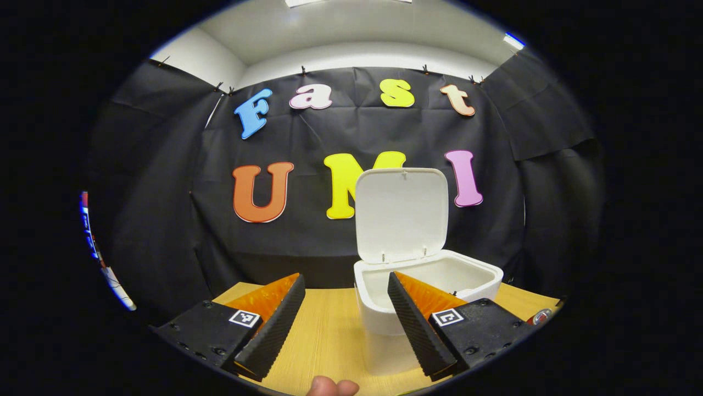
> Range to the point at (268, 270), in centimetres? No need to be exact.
I'd say 65 cm.
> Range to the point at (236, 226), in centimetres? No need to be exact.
I'd say 65 cm.
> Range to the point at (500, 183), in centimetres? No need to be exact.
I'd say 61 cm.
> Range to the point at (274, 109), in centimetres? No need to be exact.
I'd say 71 cm.
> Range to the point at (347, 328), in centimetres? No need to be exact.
I'd say 38 cm.
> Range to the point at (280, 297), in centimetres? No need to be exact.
I'd say 10 cm.
